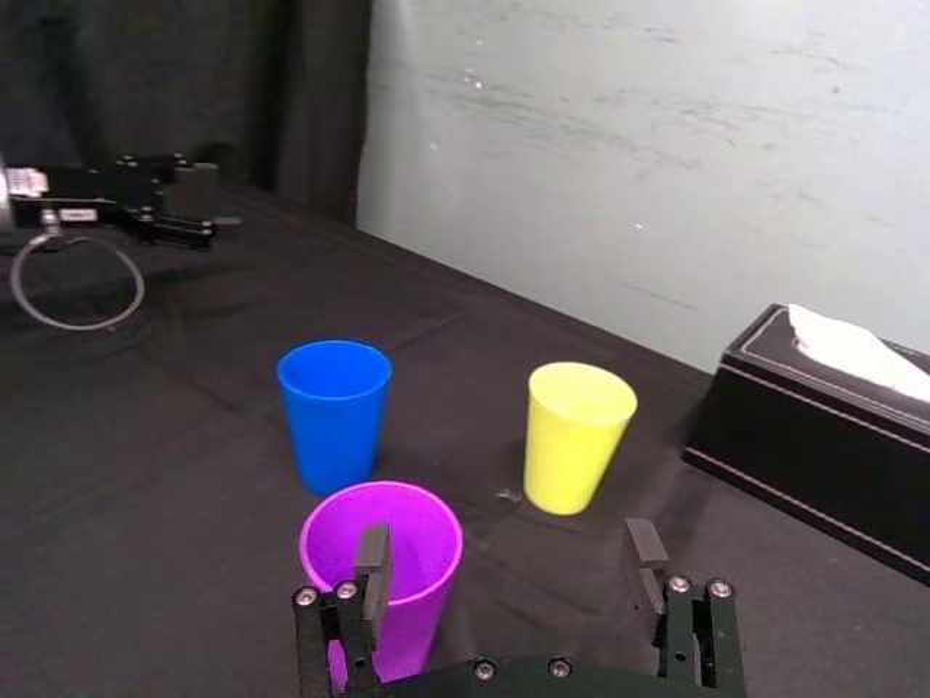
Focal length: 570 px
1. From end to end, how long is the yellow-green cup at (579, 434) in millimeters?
It measures roughly 95 mm.
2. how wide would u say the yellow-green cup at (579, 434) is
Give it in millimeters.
Roughly 55 mm.
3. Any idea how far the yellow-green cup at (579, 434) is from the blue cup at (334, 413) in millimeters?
approx 135 mm
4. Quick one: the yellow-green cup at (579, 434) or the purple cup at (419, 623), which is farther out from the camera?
The yellow-green cup.
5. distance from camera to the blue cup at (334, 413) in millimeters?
Depth: 313 mm.
